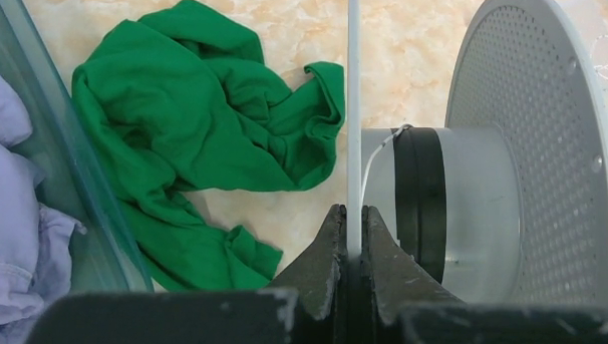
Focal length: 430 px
Would the point at (588, 30) be more than 40 inches from the camera in this shot?
Answer: Nope.
how much further is the point at (29, 10) than the point at (304, 290) from the cam
Roughly is fine.
Answer: 13 inches.
Tell me if the point at (189, 205) is nearer to the camera than 7.3 inches.
Answer: Nope.
Depth ordering question: the point at (44, 56) in front of the point at (53, 3) relative to the camera?
Answer: Yep.
Please compute the straight-line distance between the point at (53, 3) and the point at (189, 205). Roughly is fine.
Answer: 9 inches.
What's the camera depth reading for the point at (150, 212)? Roughly is fine.
Answer: 14 inches.
Let me check the distance from the point at (588, 30) to the point at (304, 290). Roughly is fine.
Answer: 29 inches.
dist the point at (150, 212) to the point at (29, 10)? Roughly is fine.
Answer: 9 inches.
